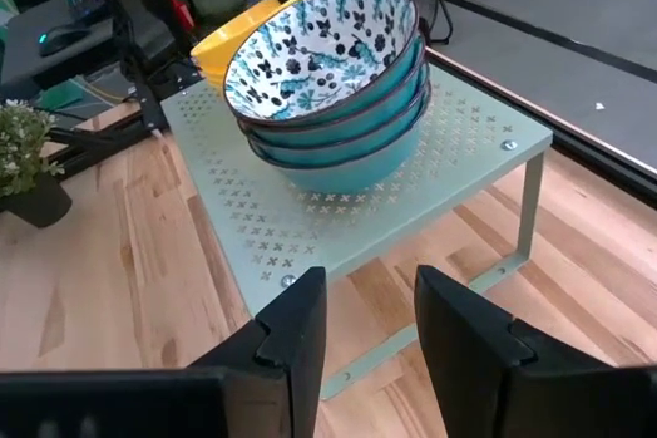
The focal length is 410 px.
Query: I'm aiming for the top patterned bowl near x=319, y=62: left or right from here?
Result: Left
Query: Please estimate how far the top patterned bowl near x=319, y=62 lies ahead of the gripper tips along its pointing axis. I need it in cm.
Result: 20.4 centimeters
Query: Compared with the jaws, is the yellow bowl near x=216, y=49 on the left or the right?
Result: Left
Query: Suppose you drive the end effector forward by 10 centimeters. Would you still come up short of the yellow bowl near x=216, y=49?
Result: Yes
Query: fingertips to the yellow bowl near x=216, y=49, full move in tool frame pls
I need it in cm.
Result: Left: 11.7 centimeters / up: 6.5 centimeters / forward: 29.1 centimeters
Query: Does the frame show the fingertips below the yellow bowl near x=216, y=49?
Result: Yes
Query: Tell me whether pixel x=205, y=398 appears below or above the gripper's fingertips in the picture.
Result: Below
